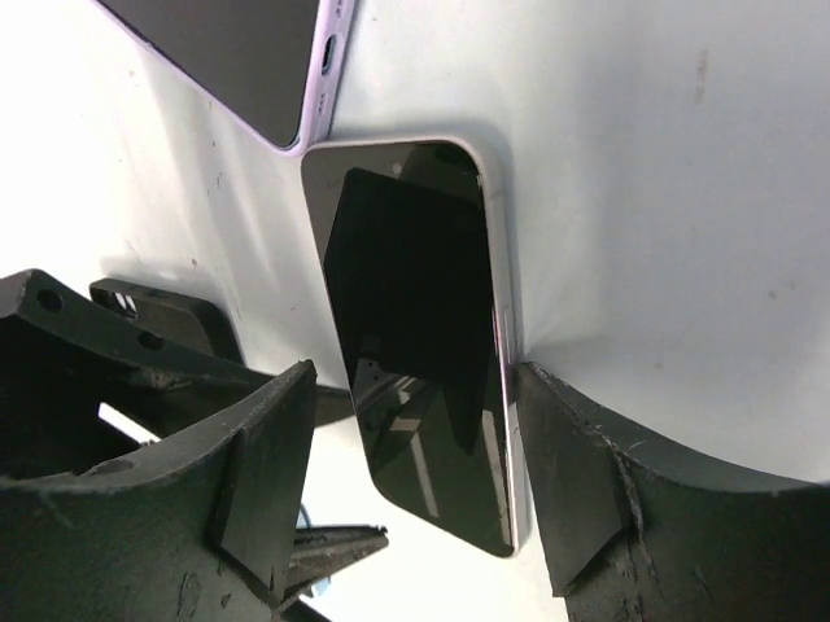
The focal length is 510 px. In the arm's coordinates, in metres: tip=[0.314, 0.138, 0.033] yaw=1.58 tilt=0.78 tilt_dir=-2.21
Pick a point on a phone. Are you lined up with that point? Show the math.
Phone: pixel (407, 213)
Going straight down, the gripper lands at: (439, 356)
Gap right in the image ≈ -0.011 m
Gap up in the image ≈ 0.043 m
Image right, in the arm's axes = (cos(yaw), sin(yaw)) = (cos(1.58), sin(1.58)) = (-0.009, 1.000)
Image up, in the arm's axes = (-sin(yaw), cos(yaw)) = (-1.000, -0.009)
Move = gap right × image right + gap up × image up = -0.011 × (-0.009, 1.000) + 0.043 × (-1.000, -0.009) = (-0.043, -0.011) m
Goal = tip + move = (0.314, 0.138) + (-0.043, -0.011) = (0.271, 0.127) m
Length of the move = √((-0.043)² + (-0.011)²) = 0.044 m
Lined up (within 0.02 m)? 0.044 ≥ 0.02, so no
